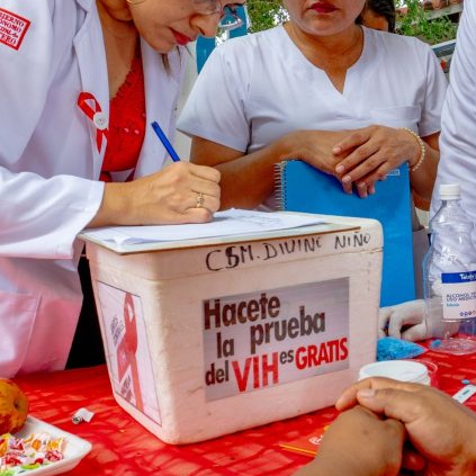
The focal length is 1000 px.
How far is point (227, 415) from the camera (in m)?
1.02
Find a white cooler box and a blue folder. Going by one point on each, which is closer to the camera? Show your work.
White cooler box: at (238, 324), depth ~ 101.3 cm
Blue folder: at (373, 207), depth ~ 168.9 cm
Compare the depths: 101.3 < 168.9
Closer: white cooler box
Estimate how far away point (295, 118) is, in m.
1.86
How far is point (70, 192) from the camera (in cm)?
114.1
